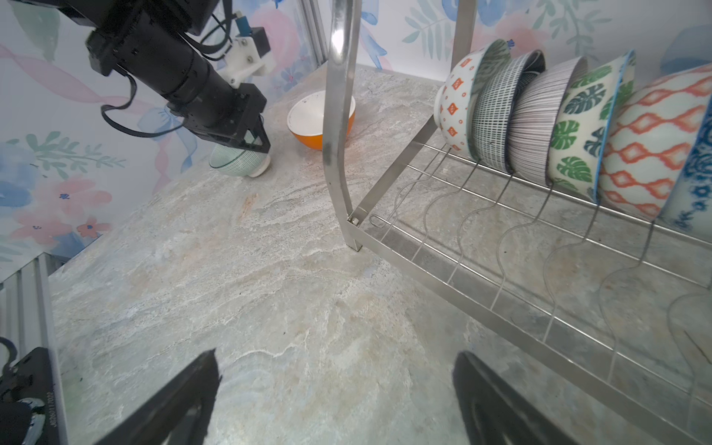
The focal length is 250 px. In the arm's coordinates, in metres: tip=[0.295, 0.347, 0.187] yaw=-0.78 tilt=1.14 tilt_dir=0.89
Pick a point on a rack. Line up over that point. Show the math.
Rack: pixel (587, 283)
Going straight down, the gripper lands at: (374, 403)
Offset right in the picture ≈ 0.217 m
Offset up in the picture ≈ 0.085 m
Picture right, in the arm's axes = (cos(yaw), sin(yaw)) = (cos(-0.78), sin(-0.78)) = (0.711, -0.703)
Picture up, in the arm's axes = (-sin(yaw), cos(yaw)) = (0.703, 0.711)
Move = offset right × picture right + offset up × picture up = 0.217 × (0.711, -0.703) + 0.085 × (0.703, 0.711) = (0.214, -0.092) m
Target = tip + move = (0.295, 0.347) + (0.214, -0.092) = (0.509, 0.255) m
Distance to move = √(0.214² + (-0.092)²) = 0.233 m
Lined up already (within 0.02 m)? 0.233 ≥ 0.02, so no
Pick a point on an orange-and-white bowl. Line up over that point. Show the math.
Orange-and-white bowl: pixel (305, 118)
Going straight down, the gripper lands at: (374, 403)
Offset right in the picture ≈ -0.079 m
Offset up in the picture ≈ 0.397 m
Picture right, in the arm's axes = (cos(yaw), sin(yaw)) = (cos(-0.78), sin(-0.78)) = (0.711, -0.703)
Picture up, in the arm's axes = (-sin(yaw), cos(yaw)) = (0.703, 0.711)
Move = offset right × picture right + offset up × picture up = -0.079 × (0.711, -0.703) + 0.397 × (0.703, 0.711) = (0.223, 0.338) m
Target = tip + move = (0.295, 0.347) + (0.223, 0.338) = (0.518, 0.685) m
Distance to move = √(0.223² + 0.338²) = 0.405 m
Lined up already (within 0.02 m)? 0.405 ≥ 0.02, so no
